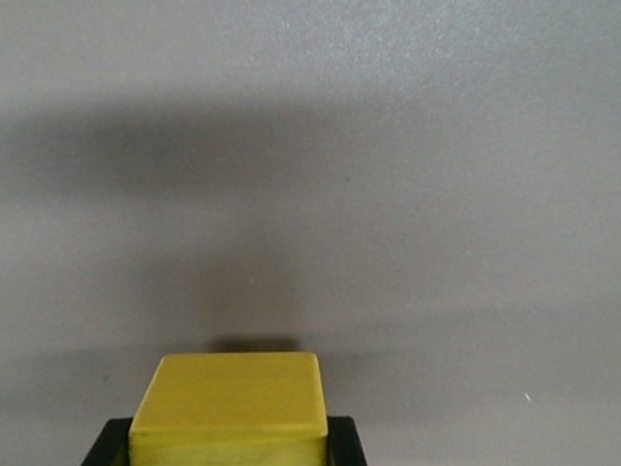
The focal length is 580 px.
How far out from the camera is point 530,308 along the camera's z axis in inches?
7.94

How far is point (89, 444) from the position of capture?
20.9 centimetres

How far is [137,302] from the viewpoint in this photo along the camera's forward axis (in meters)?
0.195

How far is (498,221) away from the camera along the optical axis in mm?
193

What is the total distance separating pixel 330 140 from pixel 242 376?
0.077 m

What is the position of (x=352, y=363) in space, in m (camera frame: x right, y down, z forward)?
(0.014, 0.045, 0.204)

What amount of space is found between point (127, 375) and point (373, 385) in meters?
0.087

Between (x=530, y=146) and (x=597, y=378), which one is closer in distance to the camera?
(x=530, y=146)

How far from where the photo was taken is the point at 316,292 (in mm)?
197

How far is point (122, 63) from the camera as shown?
0.175 m

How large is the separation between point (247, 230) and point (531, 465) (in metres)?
0.136

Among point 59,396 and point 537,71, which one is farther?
point 59,396

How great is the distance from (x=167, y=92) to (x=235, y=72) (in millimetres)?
22

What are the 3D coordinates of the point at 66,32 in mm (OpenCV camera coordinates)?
(-74, -61, 172)

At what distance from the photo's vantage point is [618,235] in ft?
0.643

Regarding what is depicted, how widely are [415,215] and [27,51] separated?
0.434 feet

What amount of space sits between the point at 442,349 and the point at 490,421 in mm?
34

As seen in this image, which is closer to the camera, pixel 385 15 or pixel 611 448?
pixel 385 15

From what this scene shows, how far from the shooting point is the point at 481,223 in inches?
7.60

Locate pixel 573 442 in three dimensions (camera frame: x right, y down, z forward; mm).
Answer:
(95, 76, 216)

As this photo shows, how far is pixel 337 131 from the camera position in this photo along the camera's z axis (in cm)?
18.3
